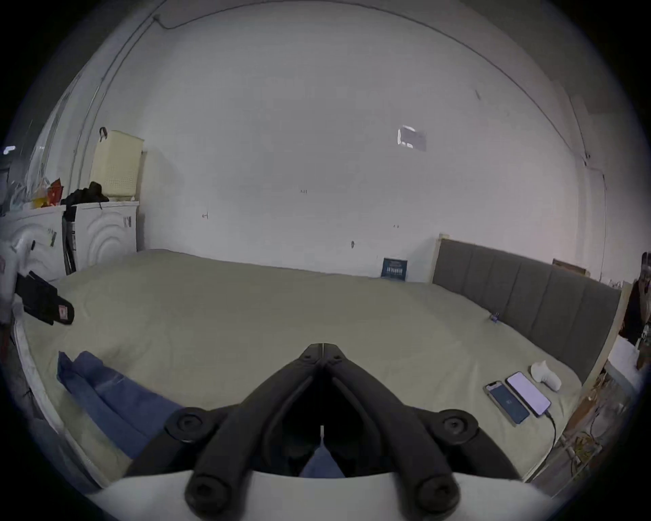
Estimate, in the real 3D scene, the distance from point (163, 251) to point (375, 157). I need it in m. Around 1.566 m.
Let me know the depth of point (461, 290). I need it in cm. It's 84.2 cm away.
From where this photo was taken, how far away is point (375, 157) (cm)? I'd estimate 106.5 cm.
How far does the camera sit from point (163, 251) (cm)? Maybe 104.3 cm.
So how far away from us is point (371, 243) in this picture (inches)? 46.2 in.
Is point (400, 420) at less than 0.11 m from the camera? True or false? true
